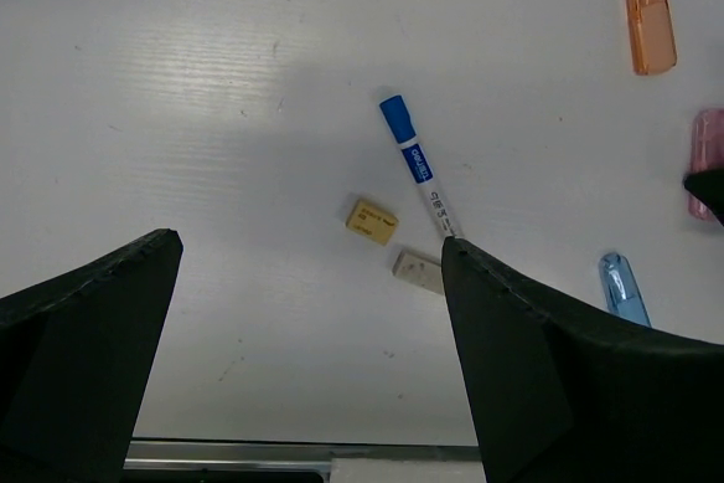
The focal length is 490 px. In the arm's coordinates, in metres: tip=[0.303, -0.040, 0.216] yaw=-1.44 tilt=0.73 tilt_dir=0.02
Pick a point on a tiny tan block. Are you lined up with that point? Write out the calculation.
Tiny tan block: pixel (370, 221)
Where the gripper would land if it went straight down: (293, 167)
Offset right in the picture: about 0.055 m
Offset up in the picture: about -0.039 m
Picture right, in the arm's axes = (cos(yaw), sin(yaw)) = (cos(-1.44), sin(-1.44)) = (0.130, -0.991)
Picture up, in the arm's axes = (-sin(yaw), cos(yaw)) = (0.991, 0.130)
Move = offset right * picture right + offset up * picture up = 0.055 * (0.130, -0.991) + (-0.039) * (0.991, 0.130) = (-0.031, -0.060) m
Goal = tip + move = (0.303, -0.040) + (-0.031, -0.060) = (0.272, -0.100) m
Length of the move = sqrt((-0.031)^2 + (-0.060)^2) = 0.068 m
Lined up (within 0.02 m)? 0.068 >= 0.02, so no
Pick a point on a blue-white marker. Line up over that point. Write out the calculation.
Blue-white marker: pixel (394, 109)
Where the gripper would land if it went straight down: (293, 167)
Offset right in the picture: about 0.070 m
Offset up in the picture: about 0.041 m
Picture right, in the arm's axes = (cos(yaw), sin(yaw)) = (cos(-1.44), sin(-1.44)) = (0.130, -0.991)
Picture up, in the arm's axes = (-sin(yaw), cos(yaw)) = (0.991, 0.130)
Move = offset right * picture right + offset up * picture up = 0.070 * (0.130, -0.991) + 0.041 * (0.991, 0.130) = (0.050, -0.064) m
Goal = tip + move = (0.303, -0.040) + (0.050, -0.064) = (0.353, -0.104) m
Length of the move = sqrt(0.050^2 + (-0.064)^2) = 0.081 m
Already lined up (within 0.02 m)? 0.081 >= 0.02, so no
